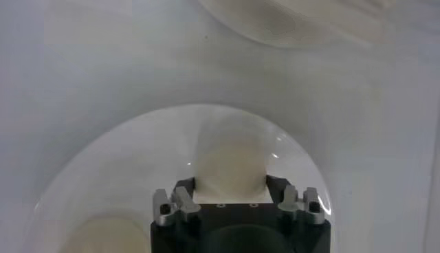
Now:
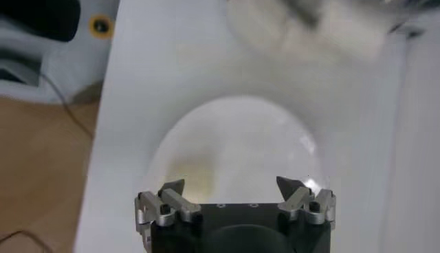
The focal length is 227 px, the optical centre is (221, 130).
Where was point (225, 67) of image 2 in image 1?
[172, 53]
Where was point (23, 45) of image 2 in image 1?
out of view
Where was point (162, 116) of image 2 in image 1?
[57, 143]
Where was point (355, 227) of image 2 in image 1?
out of view
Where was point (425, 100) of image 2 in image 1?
out of view
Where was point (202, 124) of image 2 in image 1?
[128, 154]
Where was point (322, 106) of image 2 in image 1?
[332, 113]
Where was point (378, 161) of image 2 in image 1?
[412, 189]
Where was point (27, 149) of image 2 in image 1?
out of view
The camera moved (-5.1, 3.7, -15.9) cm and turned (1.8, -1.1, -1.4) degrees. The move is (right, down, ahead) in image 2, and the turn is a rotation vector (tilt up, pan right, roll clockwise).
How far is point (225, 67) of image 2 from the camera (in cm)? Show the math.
In image 1: (172, 53)
Lens distortion: small
Corrected for the turn = (172, 53) rotated by (-1.8, 1.1, 1.4) degrees = (179, 60)
Shift in x = 179 - 225 = -46 px
Pixels from centre = 179 - 221 = -42 px
Depth = (focal length * move right - pixels from centre * move ahead) / shift = (227 * (-5.1) - (-42) * (-15.9)) / (-46) = (-1157.7 - 667.8) / (-46) = -1825.5 / (-46) = 39.7 cm
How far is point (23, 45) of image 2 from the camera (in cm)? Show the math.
In image 1: out of view, so can't triangulate
Depth ≈ 76.9 cm
